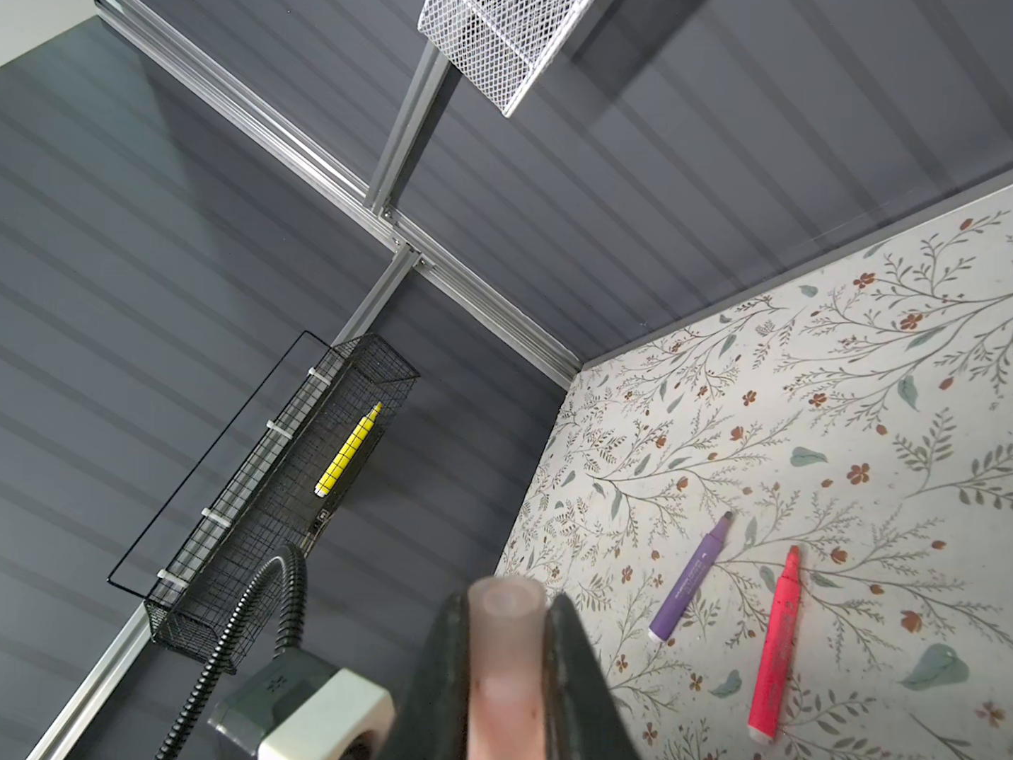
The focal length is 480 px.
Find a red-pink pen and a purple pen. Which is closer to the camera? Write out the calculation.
Red-pink pen: pixel (772, 674), depth ≈ 31.5 cm
Purple pen: pixel (712, 545), depth ≈ 41.4 cm
Compare the depths: 31.5 < 41.4
Closer: red-pink pen
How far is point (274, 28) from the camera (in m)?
0.650
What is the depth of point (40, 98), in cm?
65.3
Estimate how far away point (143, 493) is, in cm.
59.5
